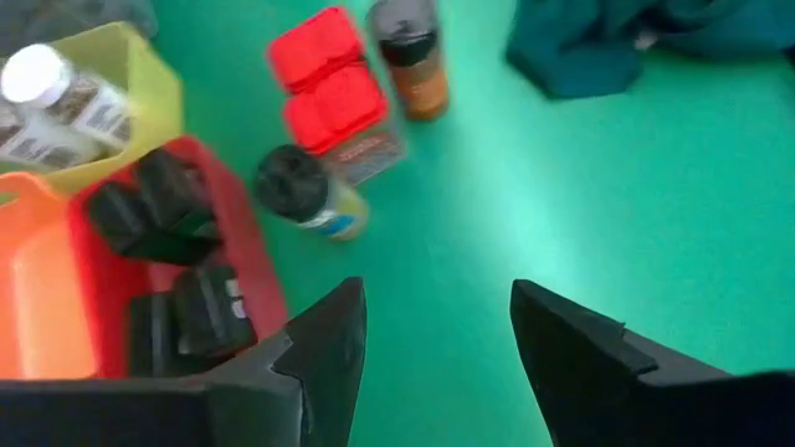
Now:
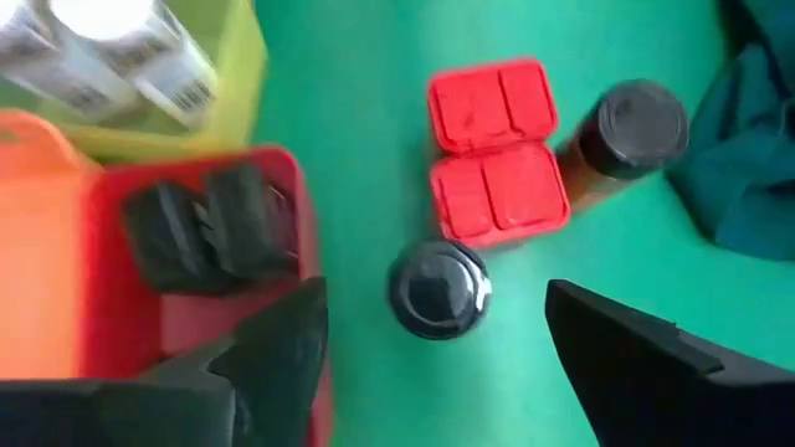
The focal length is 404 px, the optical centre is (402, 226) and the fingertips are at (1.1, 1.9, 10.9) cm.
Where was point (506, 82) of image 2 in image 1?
[315, 29]
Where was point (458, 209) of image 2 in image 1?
[305, 131]
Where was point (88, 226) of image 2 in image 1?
[73, 235]
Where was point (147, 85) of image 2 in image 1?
[85, 127]
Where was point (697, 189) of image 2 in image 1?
[528, 60]
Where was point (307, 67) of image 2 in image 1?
[210, 81]
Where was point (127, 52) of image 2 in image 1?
[60, 106]
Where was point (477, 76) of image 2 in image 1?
[297, 32]
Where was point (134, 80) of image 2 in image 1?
[76, 126]
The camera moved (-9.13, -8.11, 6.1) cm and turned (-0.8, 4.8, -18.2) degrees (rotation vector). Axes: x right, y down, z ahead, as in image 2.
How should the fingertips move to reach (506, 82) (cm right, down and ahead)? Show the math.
Same point in image 1: (315, 29)
Lens distortion: small
Without the rotation = (315, 29) rotated by (0.8, -4.8, 18.2) degrees = (348, -4)
Parallax in x = 348 - 506 = -158 px
Pixels from centre = 348 - 402 = -54 px
Depth = (focal length · move right - pixels from centre · move ahead) / parallax = (404 · (-9.13) - (-54) · 6.1) / (-158) = (-3688.52 - (-329.4)) / (-158) = -3359.12 / (-158) = 21.3 cm
Right of the camera = (x - centre x) · depth / focal length = (506 - 402) · 21.3 / 404 = 5.5 cm
Down from the camera = (y - centre y) · depth / focal length = (82 - 226) · 21.3 / 404 = -7.6 cm
From the fingertips = (right, down, depth) - fingertips = (5.5, -7.6, 21.3) - (1.1, 1.9, 10.9) = (4.4, -9.5, 10.4) cm
Between the fingers? no
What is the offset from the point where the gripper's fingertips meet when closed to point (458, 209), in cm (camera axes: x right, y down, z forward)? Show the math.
Same point in image 1: (305, 131)
Lens distortion: small
Without the rotation = (305, 131) rotated by (0.8, -4.8, 18.2) degrees = (305, 91)
Parallax in x = 305 - 458 = -153 px
Pixels from centre = 305 - 402 = -97 px
Depth = (focal length · move right - pixels from centre · move ahead) / parallax = (404 · (-9.13) - (-97) · 6.1) / (-153) = (-3688.52 - (-591.7)) / (-153) = -3096.82 / (-153) = 20.2 cm
Right of the camera = (x - centre x) · depth / focal length = (458 - 402) · 20.2 / 404 = 2.8 cm
Down from the camera = (y - centre y) · depth / focal length = (209 - 226) · 20.2 / 404 = -0.8 cm
From the fingertips = (right, down, depth) - fingertips = (2.8, -0.8, 20.2) - (1.1, 1.9, 10.9) = (1.7, -2.7, 9.3) cm
Between the fingers? no
